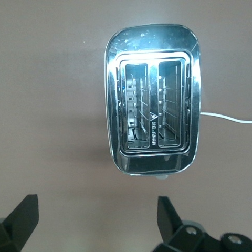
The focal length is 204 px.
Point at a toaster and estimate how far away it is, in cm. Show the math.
Pixel: (154, 100)
Endpoints: (152, 24), (152, 174)
Apparent size = 174 - 24 = 150 px
Real size ≈ 24.7 cm
Distance = focal length × real size / apparent size = 204 × 24.7 / 150 = 33.6 cm
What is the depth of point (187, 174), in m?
0.551
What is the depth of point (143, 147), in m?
0.348
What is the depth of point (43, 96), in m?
0.515
